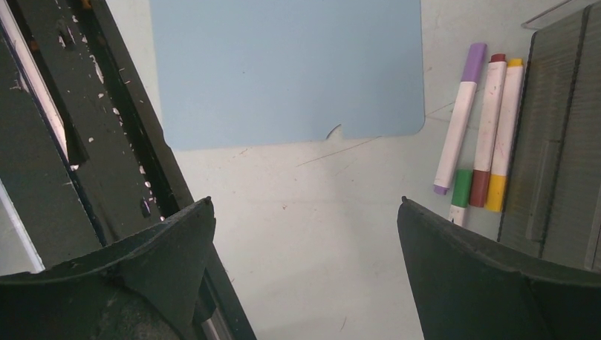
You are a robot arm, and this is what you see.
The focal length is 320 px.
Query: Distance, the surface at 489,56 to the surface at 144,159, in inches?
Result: ~11.8 inches
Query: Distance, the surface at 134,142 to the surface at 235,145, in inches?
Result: ~3.5 inches
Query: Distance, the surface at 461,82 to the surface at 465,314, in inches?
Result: ~8.6 inches
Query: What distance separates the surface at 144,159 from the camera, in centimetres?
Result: About 27.9 centimetres from the camera.
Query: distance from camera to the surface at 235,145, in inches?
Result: 10.7 inches from the camera.
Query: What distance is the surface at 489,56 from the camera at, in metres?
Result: 0.252 metres, roughly.
